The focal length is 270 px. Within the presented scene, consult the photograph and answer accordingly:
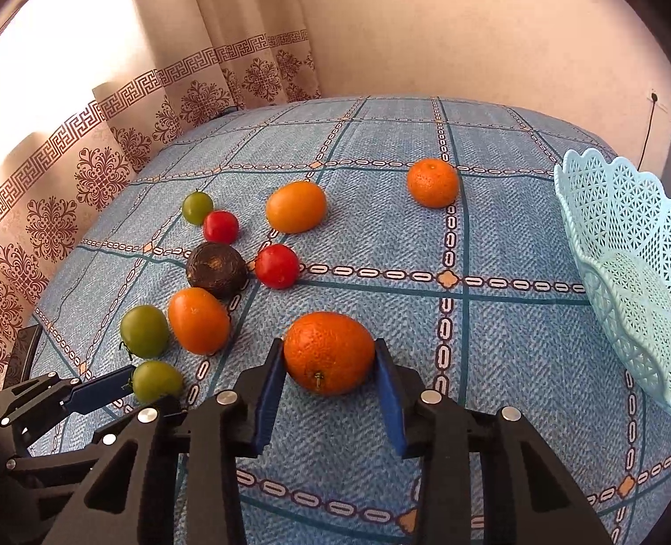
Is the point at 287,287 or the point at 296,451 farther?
the point at 287,287

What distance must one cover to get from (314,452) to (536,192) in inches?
9.80

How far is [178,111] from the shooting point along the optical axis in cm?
50.2

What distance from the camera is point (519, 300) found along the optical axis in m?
0.130

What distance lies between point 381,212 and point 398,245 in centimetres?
3.7

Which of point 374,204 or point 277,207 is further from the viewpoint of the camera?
point 374,204

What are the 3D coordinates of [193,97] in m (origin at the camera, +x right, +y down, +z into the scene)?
(-0.346, -0.436, 0.503)

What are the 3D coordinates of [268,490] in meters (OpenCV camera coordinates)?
(-0.030, 0.100, 0.092)

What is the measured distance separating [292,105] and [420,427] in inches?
21.06

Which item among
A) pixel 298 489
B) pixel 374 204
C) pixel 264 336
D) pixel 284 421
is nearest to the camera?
pixel 298 489

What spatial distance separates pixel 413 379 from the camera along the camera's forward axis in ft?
0.295

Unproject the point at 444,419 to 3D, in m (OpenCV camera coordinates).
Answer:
(0.032, 0.042, 0.065)

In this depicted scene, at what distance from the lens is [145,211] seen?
0.271 meters

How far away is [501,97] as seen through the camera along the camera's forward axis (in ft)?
2.378

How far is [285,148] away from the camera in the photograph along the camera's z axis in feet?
0.959

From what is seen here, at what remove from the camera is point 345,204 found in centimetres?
20.8

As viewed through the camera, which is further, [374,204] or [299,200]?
[374,204]

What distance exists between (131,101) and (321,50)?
0.795 meters

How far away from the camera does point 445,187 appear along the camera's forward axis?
17.1 centimetres

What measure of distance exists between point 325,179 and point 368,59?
94.0cm

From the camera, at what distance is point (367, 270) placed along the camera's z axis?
164 millimetres

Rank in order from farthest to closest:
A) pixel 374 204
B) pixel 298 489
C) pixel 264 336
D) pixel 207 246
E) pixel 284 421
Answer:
pixel 374 204 → pixel 207 246 → pixel 264 336 → pixel 284 421 → pixel 298 489

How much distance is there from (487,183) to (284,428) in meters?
0.233
